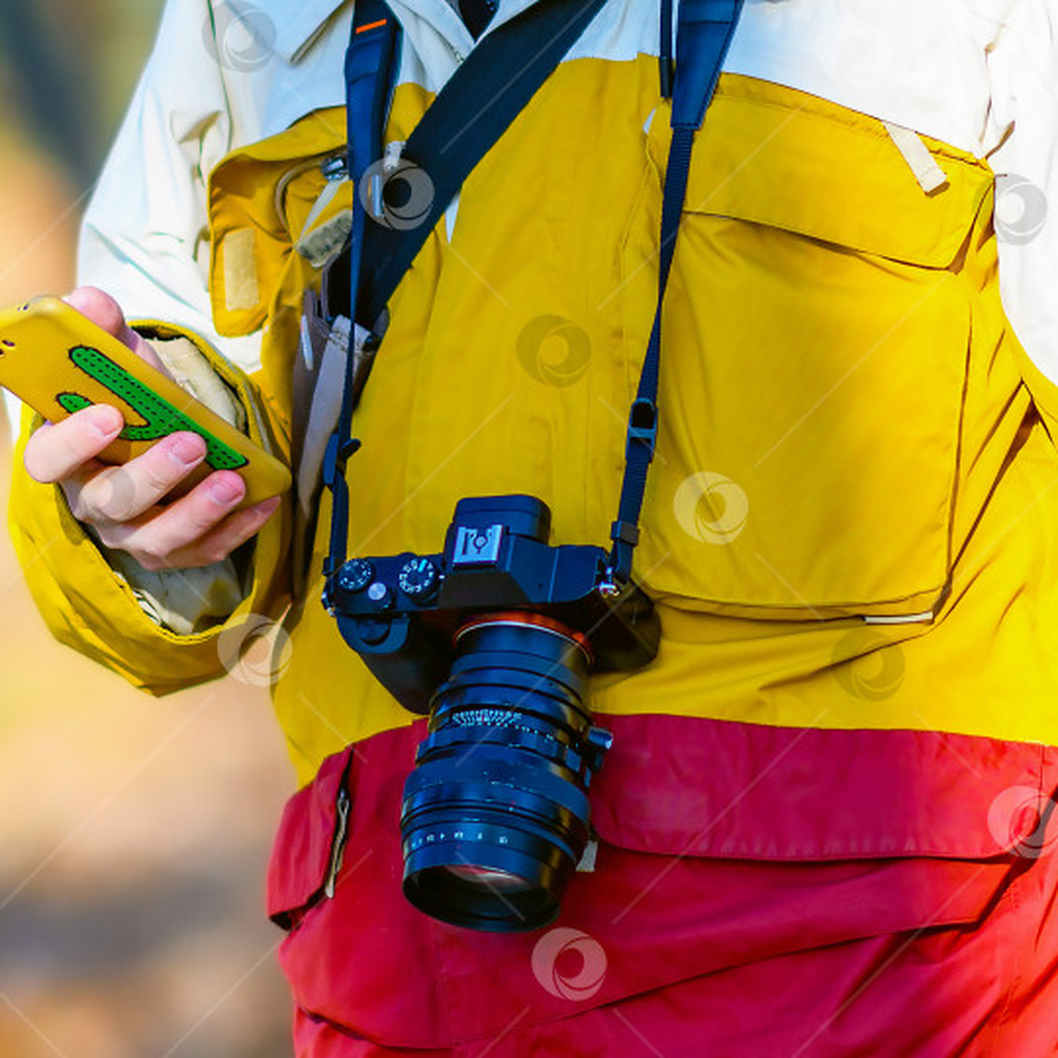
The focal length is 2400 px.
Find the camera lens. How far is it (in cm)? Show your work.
Position in the image: (502, 778)
Edge pixels: (475, 927), (533, 614)
Span in pixels = √((533 − 475)² + (927 − 614)²) = 318 px
Real span ≈ 11.6 cm
Distance = focal length × real span ÷ span in pixels = 2400 × 11.6 ÷ 318 = 87.5 cm
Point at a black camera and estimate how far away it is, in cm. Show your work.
Position in the image: (496, 700)
Edge pixels: (492, 496), (496, 927)
Span in pixels = √((496 − 492)² + (927 − 496)²) = 431 px
Real span ≈ 16.0 cm
Distance = focal length × real span ÷ span in pixels = 2400 × 16.0 ÷ 431 = 89.1 cm
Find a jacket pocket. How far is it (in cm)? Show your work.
Position in the image: (812, 369)
Edge pixels: (796, 616), (823, 102)
Span in pixels = √((823 − 796)² + (616 − 102)²) = 515 px
Real span ≈ 19.5 cm
Distance = focal length × real span ÷ span in pixels = 2400 × 19.5 ÷ 515 = 90.9 cm
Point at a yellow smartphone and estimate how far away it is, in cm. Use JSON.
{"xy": [110, 377], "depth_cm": 95.9}
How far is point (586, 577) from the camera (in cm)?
88.7
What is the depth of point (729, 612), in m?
0.899
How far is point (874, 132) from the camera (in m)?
0.924
